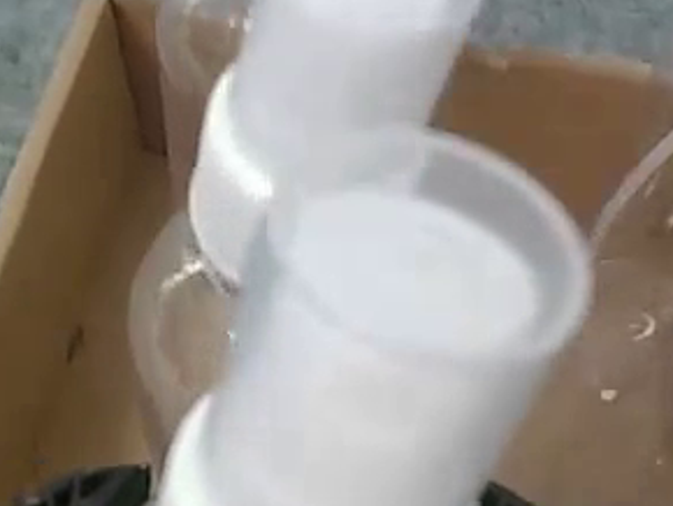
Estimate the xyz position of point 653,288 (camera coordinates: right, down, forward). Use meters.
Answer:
(0.068, 0.008, 0.226)

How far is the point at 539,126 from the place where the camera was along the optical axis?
0.230 meters

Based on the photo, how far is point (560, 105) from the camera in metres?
0.225

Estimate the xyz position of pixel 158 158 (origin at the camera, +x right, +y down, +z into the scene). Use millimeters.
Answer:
(-42, -22, 250)

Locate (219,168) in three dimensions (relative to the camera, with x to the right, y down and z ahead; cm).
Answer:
(-1.2, -0.9, 10.7)

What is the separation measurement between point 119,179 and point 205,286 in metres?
0.112

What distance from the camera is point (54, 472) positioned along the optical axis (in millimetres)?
209

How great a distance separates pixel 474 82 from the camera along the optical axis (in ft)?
0.727

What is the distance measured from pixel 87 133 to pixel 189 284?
0.091 m

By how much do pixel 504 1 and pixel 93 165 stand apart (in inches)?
5.45

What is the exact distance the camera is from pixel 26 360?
0.642 ft

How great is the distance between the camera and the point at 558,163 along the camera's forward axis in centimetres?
23.9

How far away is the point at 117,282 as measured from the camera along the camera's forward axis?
0.762ft

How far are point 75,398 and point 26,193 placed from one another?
5.2 cm

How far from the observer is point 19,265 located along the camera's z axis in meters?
0.185

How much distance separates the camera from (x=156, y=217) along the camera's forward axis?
244mm
